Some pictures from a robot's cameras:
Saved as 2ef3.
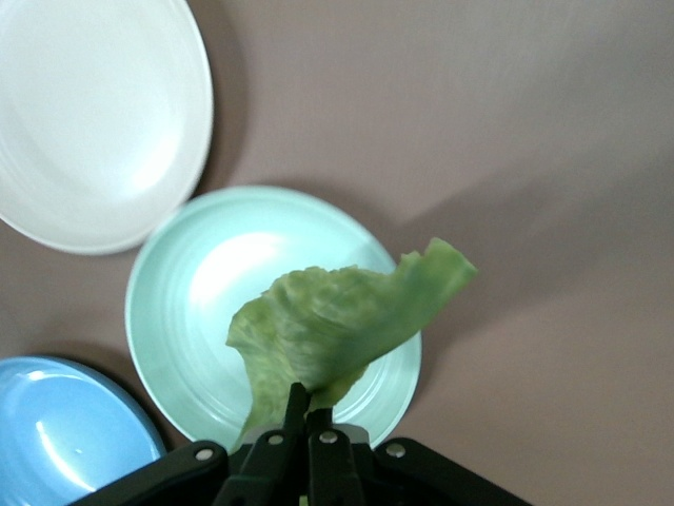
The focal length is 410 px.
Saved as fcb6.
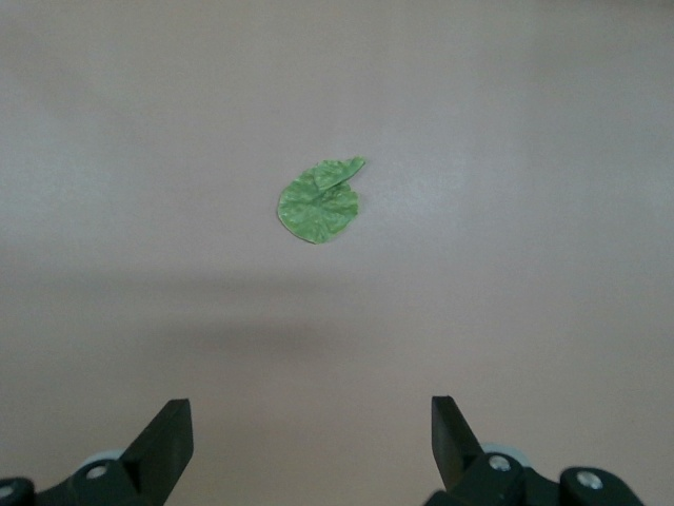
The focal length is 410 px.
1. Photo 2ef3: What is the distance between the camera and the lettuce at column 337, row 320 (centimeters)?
Approximately 14.9 cm.
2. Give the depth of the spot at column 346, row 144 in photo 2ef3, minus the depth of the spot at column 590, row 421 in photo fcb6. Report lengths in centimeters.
-36.8 cm.
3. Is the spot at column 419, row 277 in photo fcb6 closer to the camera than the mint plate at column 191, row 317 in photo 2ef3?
No.
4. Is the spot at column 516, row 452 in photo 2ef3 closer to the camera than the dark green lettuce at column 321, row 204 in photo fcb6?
Yes.
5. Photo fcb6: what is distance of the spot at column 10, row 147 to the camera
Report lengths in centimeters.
Approximately 59.7 cm.
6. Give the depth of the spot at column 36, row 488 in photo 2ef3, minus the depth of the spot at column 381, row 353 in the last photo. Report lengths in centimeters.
-25.9 cm.
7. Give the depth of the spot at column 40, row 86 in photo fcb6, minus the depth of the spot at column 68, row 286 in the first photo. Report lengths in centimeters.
27.5 cm.
